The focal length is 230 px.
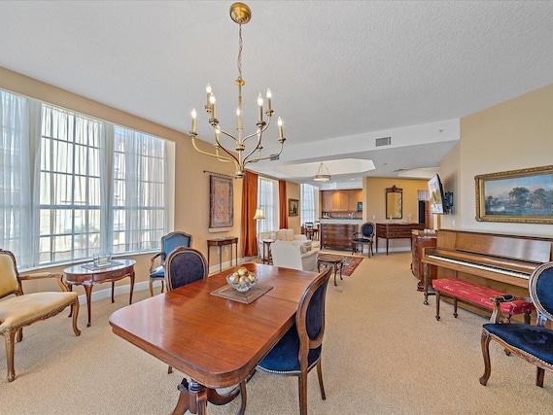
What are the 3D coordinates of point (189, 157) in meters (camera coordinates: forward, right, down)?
(4.38, -1.68, -0.95)

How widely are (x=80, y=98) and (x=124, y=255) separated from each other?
2.24m

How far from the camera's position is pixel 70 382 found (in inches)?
69.7

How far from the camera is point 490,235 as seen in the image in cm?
289

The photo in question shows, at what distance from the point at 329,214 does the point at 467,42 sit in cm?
773

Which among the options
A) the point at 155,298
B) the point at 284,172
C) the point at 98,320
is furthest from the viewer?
the point at 284,172

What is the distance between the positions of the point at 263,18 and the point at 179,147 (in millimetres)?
3035

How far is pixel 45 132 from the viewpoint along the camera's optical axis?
2.80 meters

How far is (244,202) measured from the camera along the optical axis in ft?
19.4

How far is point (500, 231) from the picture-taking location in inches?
121

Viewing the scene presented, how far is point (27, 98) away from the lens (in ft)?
8.57

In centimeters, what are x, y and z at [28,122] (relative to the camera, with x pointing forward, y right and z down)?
(264, -287, -98)

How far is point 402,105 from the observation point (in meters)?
3.13

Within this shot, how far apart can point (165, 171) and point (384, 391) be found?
422 cm

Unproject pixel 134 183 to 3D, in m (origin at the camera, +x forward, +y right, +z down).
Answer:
(3.69, -2.29, -0.39)

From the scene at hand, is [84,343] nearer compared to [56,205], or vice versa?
[84,343]

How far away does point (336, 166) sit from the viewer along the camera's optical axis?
7.11 m

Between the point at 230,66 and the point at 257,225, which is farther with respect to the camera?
the point at 257,225

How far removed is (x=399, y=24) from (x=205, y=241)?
4.41 m

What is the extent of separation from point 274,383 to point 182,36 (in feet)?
9.59

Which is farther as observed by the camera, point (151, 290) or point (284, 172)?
point (284, 172)

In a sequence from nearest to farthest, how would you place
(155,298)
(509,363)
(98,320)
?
1. (155,298)
2. (509,363)
3. (98,320)

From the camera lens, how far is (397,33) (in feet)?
6.12
